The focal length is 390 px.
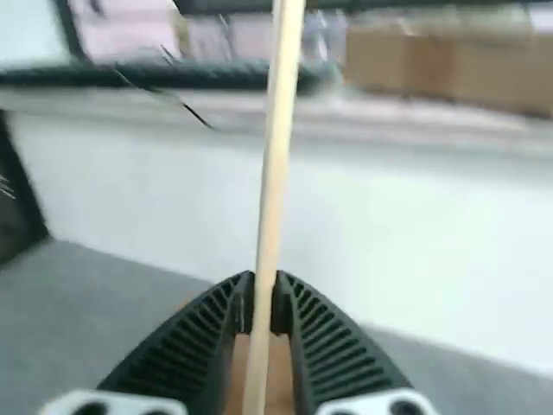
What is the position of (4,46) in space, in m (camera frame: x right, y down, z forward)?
(-0.388, -0.222, 0.532)

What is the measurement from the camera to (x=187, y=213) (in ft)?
1.71

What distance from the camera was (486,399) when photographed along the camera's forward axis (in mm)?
379

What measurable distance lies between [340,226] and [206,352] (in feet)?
1.14

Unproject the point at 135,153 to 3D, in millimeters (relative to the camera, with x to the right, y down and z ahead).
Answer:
(-198, -71, 509)

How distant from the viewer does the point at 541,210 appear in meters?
0.34

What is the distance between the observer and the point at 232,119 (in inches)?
15.55

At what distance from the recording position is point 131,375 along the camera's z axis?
80 mm

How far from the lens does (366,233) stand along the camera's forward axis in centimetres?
41.8

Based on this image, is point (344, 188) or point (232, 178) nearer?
point (344, 188)

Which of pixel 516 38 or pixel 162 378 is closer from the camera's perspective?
pixel 162 378

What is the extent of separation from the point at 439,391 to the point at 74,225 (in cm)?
58.0

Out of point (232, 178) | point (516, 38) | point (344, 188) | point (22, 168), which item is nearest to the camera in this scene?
point (516, 38)

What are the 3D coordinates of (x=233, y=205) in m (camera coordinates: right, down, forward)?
(-0.066, -0.003, 0.479)

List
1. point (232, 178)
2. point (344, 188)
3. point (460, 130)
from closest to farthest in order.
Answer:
1. point (460, 130)
2. point (344, 188)
3. point (232, 178)

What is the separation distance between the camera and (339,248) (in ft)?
1.45

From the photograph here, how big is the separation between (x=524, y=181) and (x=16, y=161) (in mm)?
673

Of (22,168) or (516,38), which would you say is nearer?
(516,38)

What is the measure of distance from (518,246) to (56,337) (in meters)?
0.52

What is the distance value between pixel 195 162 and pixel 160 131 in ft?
0.19

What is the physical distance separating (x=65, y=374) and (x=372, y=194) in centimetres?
38.2

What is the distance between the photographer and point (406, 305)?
437 millimetres

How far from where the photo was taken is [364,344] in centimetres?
9.2
